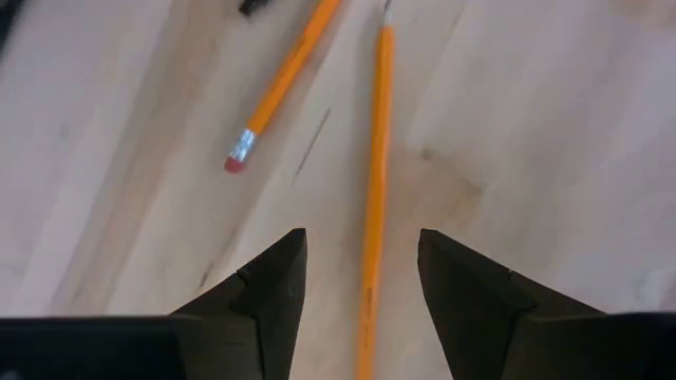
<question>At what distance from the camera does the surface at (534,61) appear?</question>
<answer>Around 147 mm.</answer>
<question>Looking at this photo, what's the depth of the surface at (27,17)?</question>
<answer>Around 156 mm.</answer>
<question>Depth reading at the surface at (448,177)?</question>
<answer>Around 149 mm.</answer>
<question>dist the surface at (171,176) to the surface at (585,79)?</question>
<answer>Around 186 mm.</answer>
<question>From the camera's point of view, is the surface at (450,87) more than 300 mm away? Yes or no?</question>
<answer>No.</answer>
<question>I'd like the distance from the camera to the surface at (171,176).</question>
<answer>Around 155 mm.</answer>
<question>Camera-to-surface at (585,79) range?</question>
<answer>Around 146 mm.</answer>
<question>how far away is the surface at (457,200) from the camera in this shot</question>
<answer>Around 149 mm.</answer>
